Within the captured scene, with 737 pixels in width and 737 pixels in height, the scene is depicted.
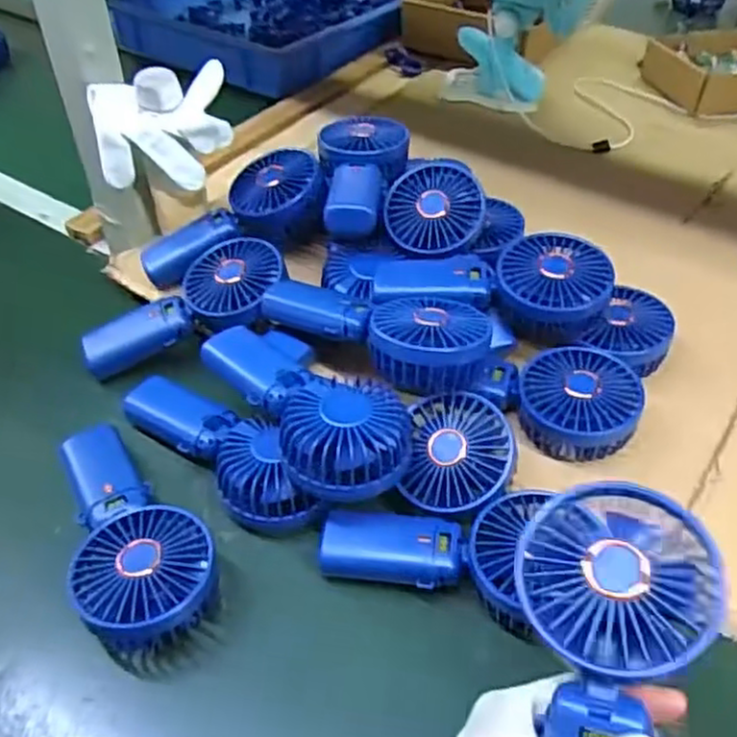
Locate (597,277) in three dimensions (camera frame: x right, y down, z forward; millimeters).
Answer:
(173, -69, 542)

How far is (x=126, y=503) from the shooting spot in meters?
0.48

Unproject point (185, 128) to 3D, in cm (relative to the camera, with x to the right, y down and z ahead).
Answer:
(-15.2, -20.0, 59.2)

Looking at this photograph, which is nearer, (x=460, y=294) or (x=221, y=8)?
(x=460, y=294)

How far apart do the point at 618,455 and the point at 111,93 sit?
491 millimetres

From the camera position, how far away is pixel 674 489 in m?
0.50

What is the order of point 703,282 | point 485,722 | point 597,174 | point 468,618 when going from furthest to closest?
point 597,174 > point 703,282 > point 468,618 > point 485,722

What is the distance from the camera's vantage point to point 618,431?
497mm

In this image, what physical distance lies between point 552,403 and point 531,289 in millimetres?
88

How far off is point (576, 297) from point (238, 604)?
1.071 feet

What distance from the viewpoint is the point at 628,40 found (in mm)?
1022

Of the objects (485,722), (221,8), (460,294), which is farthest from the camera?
(221,8)

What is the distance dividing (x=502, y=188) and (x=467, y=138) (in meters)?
0.09

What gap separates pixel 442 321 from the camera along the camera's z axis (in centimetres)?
51.4

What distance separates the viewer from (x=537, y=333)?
560 mm

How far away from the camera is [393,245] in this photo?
62.1 cm

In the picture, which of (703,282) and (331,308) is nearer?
(331,308)

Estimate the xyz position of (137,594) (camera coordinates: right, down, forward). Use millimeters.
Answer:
(-139, 136, 429)

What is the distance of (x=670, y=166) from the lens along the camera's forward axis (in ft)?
2.68

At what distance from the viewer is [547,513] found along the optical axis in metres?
0.34

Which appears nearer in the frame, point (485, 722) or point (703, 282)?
point (485, 722)

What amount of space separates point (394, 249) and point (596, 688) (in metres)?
0.41

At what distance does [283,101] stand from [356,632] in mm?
731
